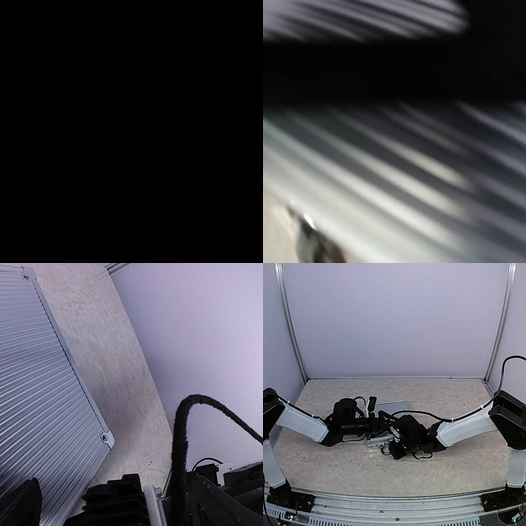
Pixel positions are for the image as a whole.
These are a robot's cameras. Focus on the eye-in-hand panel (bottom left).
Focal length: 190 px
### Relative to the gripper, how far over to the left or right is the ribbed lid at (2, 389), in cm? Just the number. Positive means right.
-7.0

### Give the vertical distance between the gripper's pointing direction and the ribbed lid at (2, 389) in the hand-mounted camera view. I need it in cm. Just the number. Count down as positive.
-4.3

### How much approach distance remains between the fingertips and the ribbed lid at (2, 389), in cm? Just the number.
3.7

